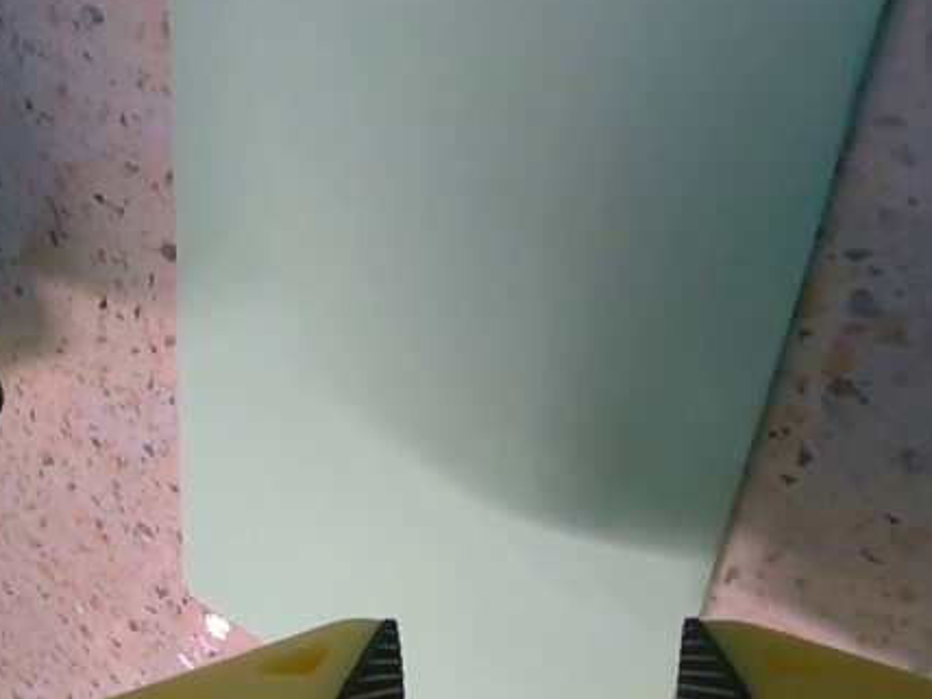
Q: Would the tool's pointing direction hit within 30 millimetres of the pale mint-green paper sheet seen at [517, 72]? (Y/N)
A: N
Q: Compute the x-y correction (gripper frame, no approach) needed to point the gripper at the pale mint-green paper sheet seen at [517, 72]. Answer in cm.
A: 0.3 to the left, 5.7 up
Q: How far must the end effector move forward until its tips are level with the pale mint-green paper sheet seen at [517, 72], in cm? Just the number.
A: 3.2
